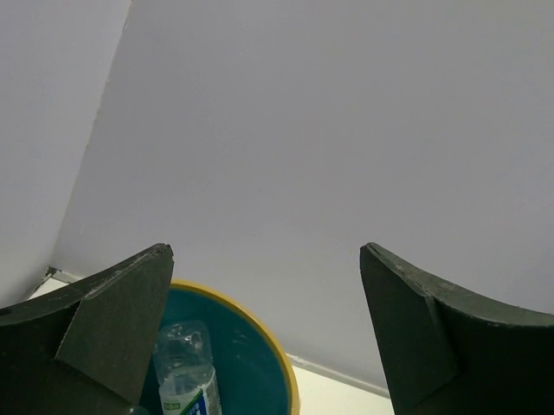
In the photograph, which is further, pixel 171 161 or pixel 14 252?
pixel 171 161

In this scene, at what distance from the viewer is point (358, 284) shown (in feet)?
2.643

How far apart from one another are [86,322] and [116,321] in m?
0.015

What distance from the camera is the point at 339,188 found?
71.4cm

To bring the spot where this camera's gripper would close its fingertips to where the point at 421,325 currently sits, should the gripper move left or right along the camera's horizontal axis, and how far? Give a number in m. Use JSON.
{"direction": "right", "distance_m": 0.042}

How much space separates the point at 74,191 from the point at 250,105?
0.404 metres

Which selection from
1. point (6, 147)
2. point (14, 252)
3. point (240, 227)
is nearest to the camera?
point (6, 147)

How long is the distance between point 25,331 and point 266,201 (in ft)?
2.150

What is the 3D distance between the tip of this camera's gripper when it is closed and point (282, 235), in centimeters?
60.1

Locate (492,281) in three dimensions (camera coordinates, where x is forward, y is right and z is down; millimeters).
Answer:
(819, 520, 169)

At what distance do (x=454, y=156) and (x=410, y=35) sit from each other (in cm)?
25.5

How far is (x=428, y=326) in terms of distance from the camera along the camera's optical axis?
0.271ft

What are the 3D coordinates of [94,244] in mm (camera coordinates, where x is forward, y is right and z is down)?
(737, -405, 70)

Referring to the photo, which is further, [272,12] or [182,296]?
[272,12]

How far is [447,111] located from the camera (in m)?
0.659

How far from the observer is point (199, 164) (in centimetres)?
68.4

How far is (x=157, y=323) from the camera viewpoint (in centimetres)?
13.2

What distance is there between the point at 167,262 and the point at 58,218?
0.666m

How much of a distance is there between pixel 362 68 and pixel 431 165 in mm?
248

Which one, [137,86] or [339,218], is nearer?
[137,86]

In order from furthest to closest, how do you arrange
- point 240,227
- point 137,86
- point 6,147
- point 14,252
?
point 240,227 > point 137,86 > point 14,252 > point 6,147

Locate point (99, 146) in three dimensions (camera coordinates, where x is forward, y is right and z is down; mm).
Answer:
(661, -355, -130)

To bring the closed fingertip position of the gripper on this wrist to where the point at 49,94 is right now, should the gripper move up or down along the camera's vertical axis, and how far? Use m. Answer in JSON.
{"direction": "up", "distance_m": 0.177}

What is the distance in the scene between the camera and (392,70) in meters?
0.627

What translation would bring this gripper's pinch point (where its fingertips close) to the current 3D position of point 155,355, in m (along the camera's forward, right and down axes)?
(0.268, -0.148, 0.162)

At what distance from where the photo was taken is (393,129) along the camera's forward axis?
26.38 inches

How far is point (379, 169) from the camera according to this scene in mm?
701
